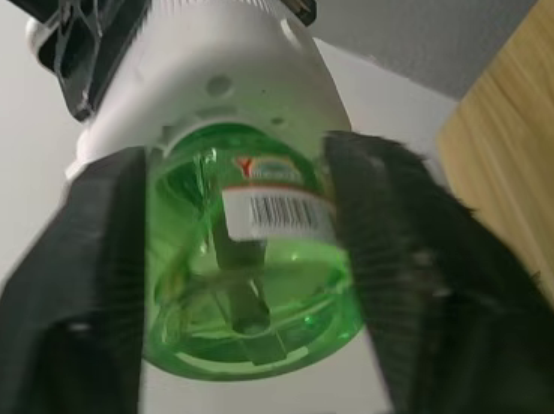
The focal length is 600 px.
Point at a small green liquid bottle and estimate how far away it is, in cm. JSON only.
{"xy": [249, 299], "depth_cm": 10.7}
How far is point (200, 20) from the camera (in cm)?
11.9
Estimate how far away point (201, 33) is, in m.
0.12
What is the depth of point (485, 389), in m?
0.07
